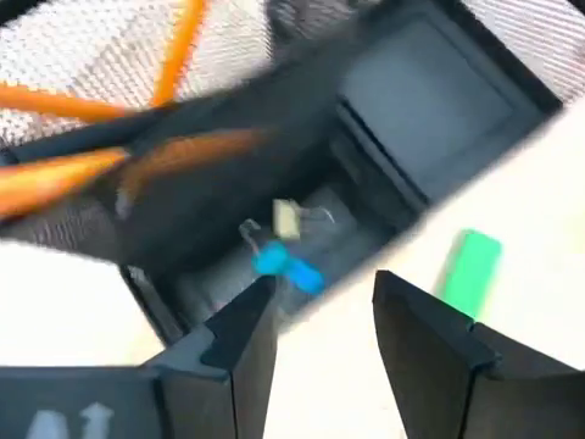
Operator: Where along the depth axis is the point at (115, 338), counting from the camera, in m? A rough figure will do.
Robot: Depth: 0.17 metres.
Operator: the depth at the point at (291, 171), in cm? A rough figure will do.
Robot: 18 centimetres, roughly.
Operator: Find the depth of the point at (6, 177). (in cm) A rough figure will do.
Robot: 8 centimetres, roughly.
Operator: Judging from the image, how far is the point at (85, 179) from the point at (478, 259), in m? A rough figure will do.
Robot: They're about 0.16 metres apart.
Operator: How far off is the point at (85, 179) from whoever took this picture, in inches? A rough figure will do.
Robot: Somewhere near 3 inches.
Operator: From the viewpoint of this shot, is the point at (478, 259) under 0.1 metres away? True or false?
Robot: false
